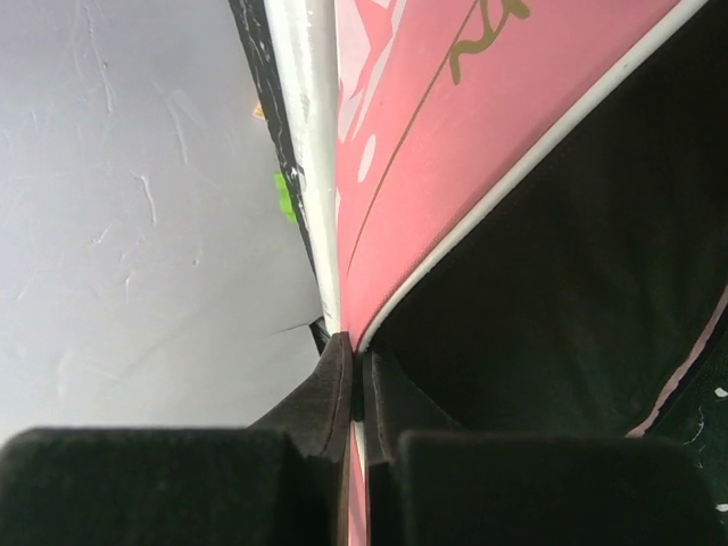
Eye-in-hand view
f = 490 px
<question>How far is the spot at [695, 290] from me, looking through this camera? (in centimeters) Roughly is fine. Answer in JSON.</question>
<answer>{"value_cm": 20}</answer>
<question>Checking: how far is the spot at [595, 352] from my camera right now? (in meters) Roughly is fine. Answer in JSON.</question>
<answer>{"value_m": 0.22}</answer>
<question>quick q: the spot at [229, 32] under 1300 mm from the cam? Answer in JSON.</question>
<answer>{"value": true}</answer>
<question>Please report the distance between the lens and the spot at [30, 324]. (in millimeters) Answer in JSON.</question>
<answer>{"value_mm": 541}</answer>
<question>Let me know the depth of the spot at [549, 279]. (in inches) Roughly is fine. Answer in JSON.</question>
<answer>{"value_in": 8}</answer>
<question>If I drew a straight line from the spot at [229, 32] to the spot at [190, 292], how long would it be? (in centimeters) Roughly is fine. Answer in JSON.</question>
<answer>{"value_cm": 32}</answer>
